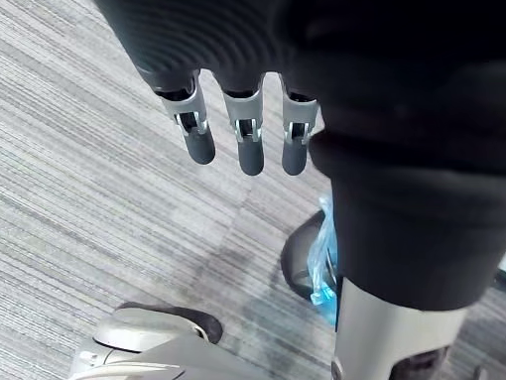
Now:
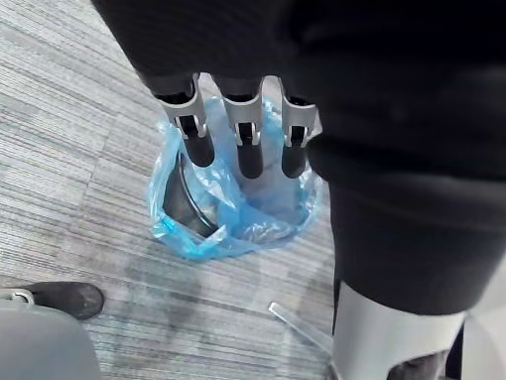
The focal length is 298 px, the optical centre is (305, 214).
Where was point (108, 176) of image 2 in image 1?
[245, 223]
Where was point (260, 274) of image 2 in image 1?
hidden
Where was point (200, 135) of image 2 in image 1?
on the gripper
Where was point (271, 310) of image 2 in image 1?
hidden
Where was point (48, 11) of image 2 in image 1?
hidden
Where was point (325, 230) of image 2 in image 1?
hidden
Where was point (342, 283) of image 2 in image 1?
on the gripper
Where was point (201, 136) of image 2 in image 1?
on the gripper
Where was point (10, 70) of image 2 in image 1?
hidden
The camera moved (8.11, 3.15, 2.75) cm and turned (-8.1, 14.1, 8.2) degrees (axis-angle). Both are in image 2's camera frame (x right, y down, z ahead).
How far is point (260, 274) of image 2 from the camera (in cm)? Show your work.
In image 1: hidden, so can't triangulate
Depth by eye ≈ 68.2 cm
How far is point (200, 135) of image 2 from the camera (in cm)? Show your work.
In image 1: it moves with the camera, so can't triangulate
Depth by eye ≈ 15.4 cm
